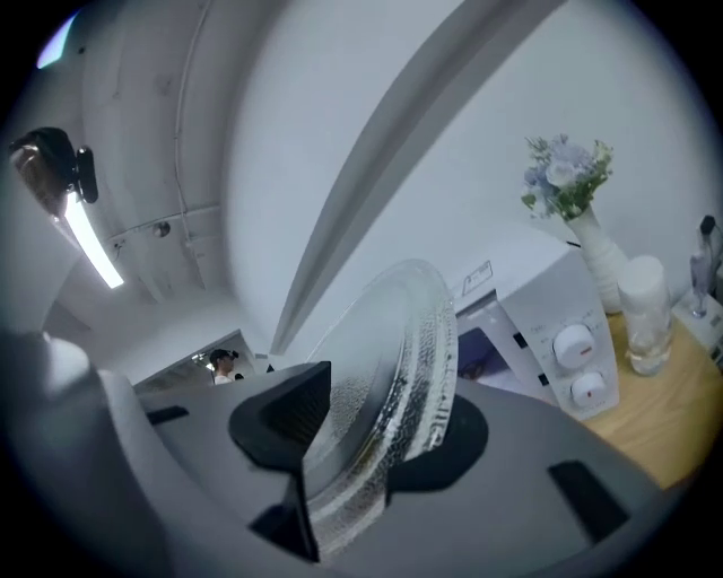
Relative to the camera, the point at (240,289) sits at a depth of 216 cm.
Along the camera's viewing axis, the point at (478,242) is 50 cm out.
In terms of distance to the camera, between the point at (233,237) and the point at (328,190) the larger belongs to the point at (233,237).
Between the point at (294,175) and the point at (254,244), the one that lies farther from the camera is the point at (254,244).
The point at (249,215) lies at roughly 113 cm from the camera.
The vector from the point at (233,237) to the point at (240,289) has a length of 89 cm.
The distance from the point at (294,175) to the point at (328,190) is 25 cm.
